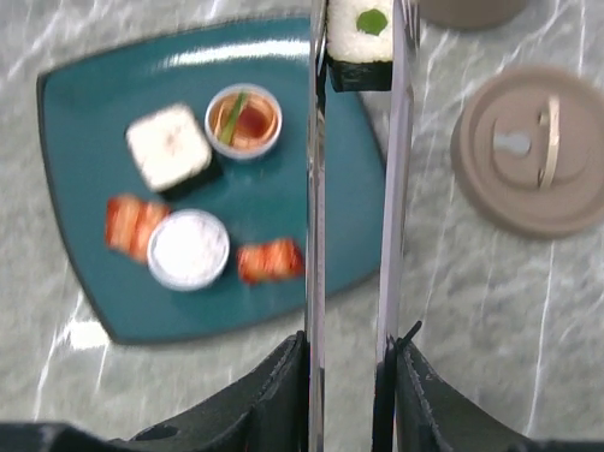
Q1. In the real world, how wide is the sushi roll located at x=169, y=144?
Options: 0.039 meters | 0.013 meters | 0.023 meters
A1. 0.039 meters

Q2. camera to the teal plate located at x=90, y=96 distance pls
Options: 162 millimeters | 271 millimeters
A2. 271 millimeters

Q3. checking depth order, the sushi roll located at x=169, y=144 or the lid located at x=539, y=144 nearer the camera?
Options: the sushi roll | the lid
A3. the sushi roll

